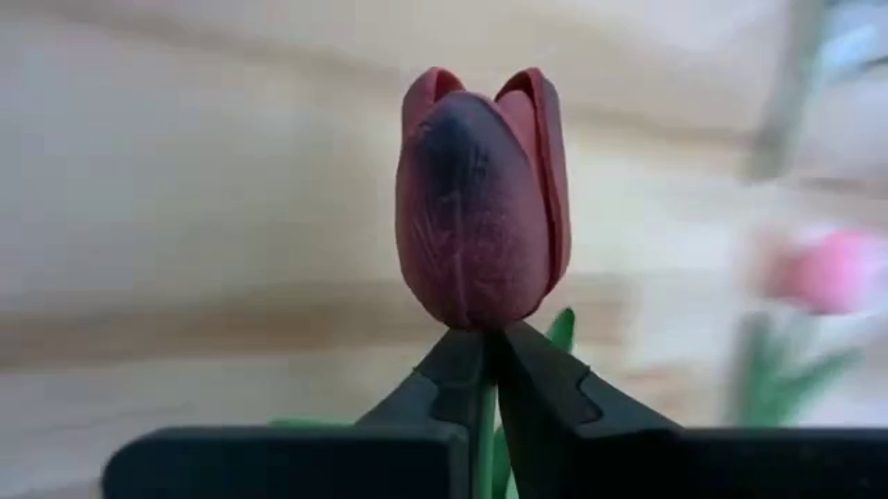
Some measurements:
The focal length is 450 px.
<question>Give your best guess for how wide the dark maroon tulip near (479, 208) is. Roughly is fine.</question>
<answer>3 centimeters</answer>
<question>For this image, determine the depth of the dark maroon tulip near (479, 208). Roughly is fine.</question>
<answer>8 centimeters</answer>
